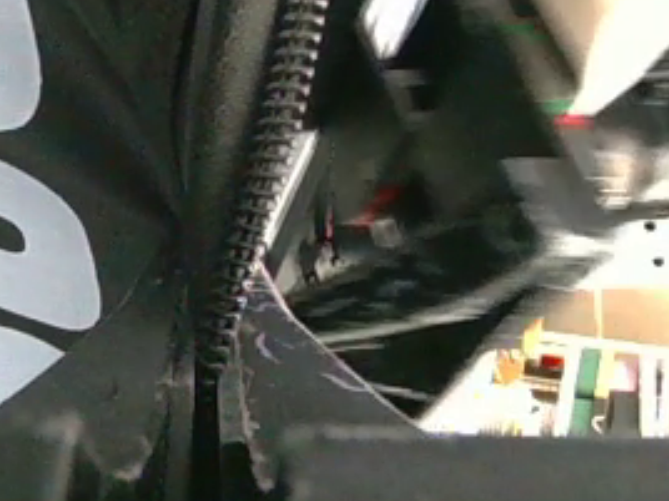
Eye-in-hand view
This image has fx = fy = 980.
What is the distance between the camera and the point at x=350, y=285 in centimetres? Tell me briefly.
The estimated depth of the point at x=350, y=285 from the camera is 23.2 centimetres.
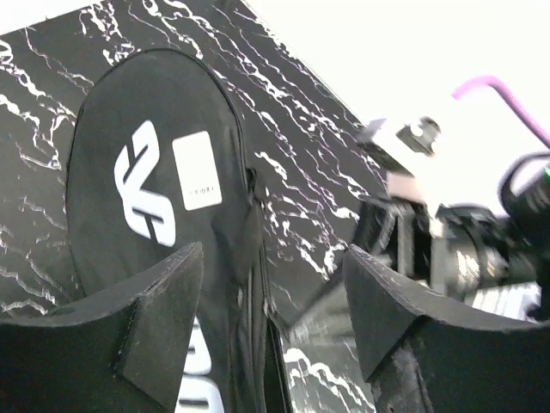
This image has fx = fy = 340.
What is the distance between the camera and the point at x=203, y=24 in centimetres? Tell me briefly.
The estimated depth of the point at x=203, y=24 from the camera is 54.2 centimetres.
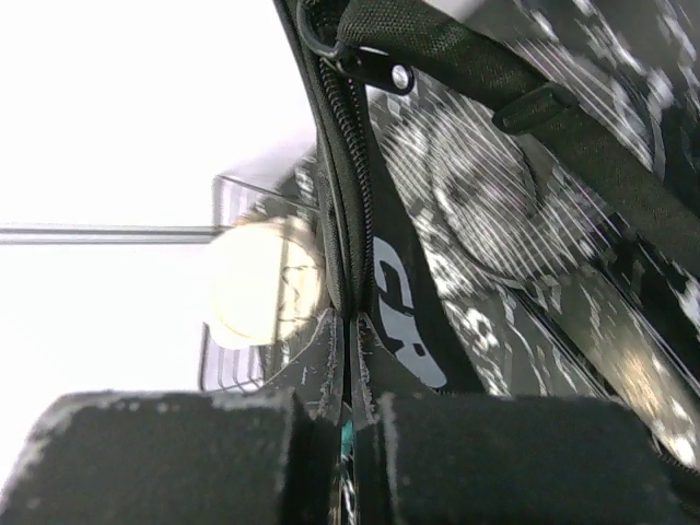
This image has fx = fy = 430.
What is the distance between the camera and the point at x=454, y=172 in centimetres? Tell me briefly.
The estimated depth of the point at x=454, y=172 from the camera is 46.9 centimetres.
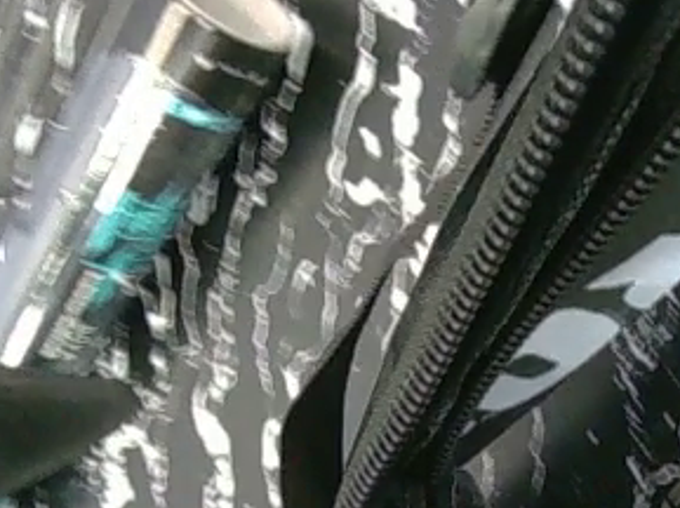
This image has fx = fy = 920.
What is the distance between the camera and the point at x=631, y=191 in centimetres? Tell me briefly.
The estimated depth of the point at x=631, y=191 from the camera is 10.1 centimetres.
